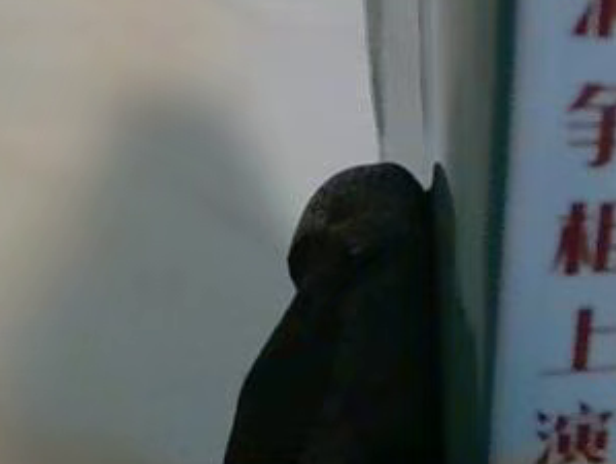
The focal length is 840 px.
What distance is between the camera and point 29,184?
0.920 feet

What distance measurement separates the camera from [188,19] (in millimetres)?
337

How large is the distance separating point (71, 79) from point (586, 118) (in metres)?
0.280

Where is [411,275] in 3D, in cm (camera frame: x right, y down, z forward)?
(0.9, 0.4, 7.2)

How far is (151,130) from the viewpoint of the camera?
11.93 inches

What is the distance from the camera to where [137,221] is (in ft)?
0.927

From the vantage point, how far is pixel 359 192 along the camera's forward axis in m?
0.085

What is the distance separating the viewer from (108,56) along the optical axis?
0.317m

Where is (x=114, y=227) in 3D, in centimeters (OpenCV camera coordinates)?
(-6.1, -0.2, 27.9)

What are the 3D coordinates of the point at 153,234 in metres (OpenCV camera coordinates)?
(-0.049, 0.000, 0.281)

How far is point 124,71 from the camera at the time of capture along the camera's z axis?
31.5 cm

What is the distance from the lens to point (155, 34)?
1.079 feet

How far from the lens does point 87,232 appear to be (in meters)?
0.276
